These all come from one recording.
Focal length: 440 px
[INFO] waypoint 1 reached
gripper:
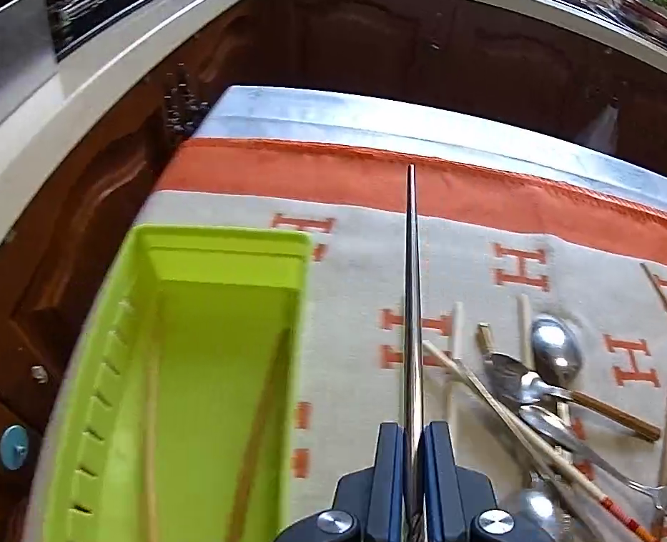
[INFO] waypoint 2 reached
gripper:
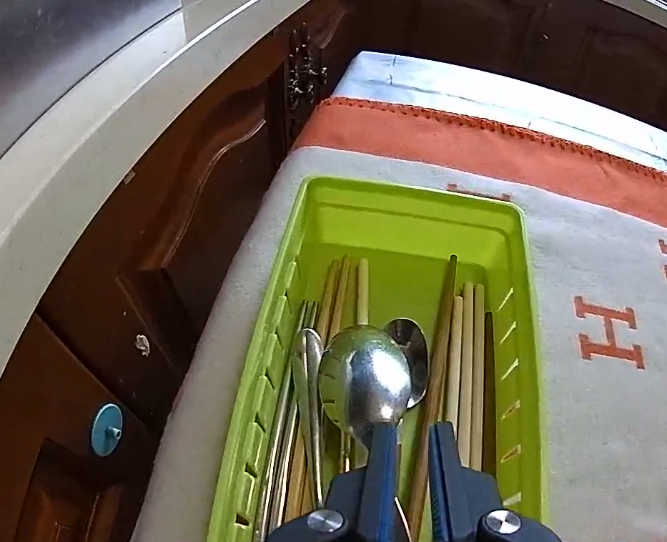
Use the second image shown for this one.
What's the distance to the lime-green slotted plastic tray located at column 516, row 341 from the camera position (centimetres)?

18.5 cm.

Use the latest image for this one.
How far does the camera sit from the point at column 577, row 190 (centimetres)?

30.2 cm.

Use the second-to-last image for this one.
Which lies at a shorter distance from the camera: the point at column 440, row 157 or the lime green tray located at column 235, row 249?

The lime green tray located at column 235, row 249.

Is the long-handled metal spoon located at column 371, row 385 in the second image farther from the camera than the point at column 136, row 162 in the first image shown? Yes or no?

No.

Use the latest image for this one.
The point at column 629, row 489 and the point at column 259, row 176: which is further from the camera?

The point at column 259, row 176.

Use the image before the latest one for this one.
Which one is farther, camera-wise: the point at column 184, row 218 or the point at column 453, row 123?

The point at column 453, row 123.

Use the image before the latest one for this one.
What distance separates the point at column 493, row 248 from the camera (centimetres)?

33.5 cm.

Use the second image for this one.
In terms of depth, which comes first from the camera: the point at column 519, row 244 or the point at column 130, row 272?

The point at column 519, row 244.

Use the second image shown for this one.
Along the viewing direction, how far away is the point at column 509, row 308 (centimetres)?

20.3 cm.

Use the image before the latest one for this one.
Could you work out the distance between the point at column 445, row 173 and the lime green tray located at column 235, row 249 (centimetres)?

21.7 cm.

